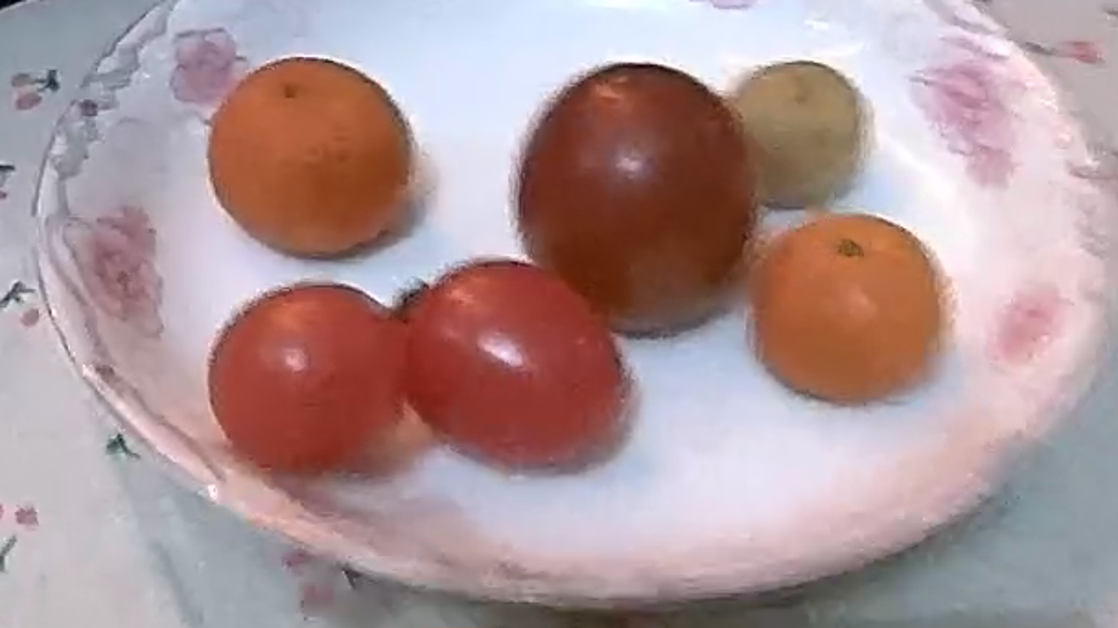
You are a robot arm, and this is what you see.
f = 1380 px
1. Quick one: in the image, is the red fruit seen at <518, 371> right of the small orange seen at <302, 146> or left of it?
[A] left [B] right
B
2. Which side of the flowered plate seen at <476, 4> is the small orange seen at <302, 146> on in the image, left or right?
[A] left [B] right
A
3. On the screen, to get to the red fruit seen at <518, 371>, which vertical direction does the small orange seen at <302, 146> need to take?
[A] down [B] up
A
